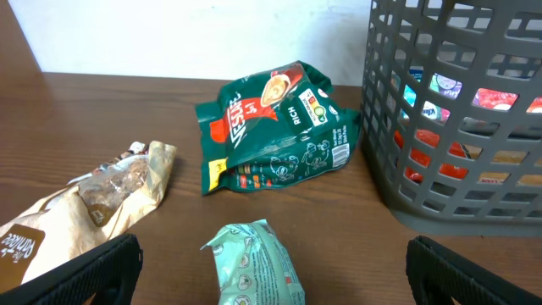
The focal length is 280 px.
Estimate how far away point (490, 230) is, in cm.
28.3
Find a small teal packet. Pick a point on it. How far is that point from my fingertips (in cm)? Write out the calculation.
Where the fingertips would meet: at (270, 250), depth ≈ 9.5 cm
Small teal packet: at (258, 280), depth ≈ 20.2 cm
Forward = object depth − fingertip depth = 20.2 − 9.5 = 10.7 cm
Right of the fingertips ≈ -0.9 cm
Down from the fingertips ≈ 6.0 cm
Total distance = √(forward² + right² + down²) = √(10.7² + (-0.9)² + 6.0²) = 12.3 cm
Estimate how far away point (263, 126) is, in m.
0.323
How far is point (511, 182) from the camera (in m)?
0.223
